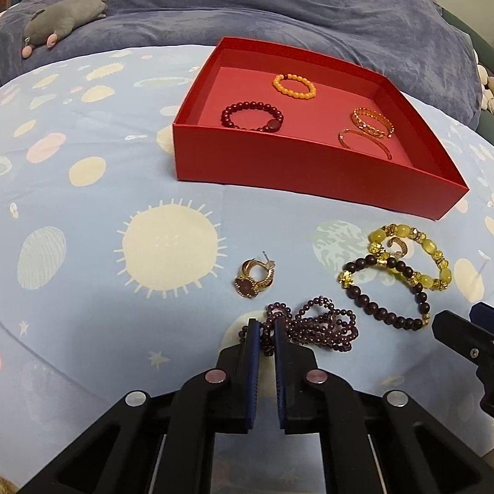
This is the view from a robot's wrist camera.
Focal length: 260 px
the gold earring at column 248, row 287 width, estimated: 3 centimetres.
the red box camera distance: 16 centimetres.
the gold earring at column 248, row 287 depth value: 14 centimetres.
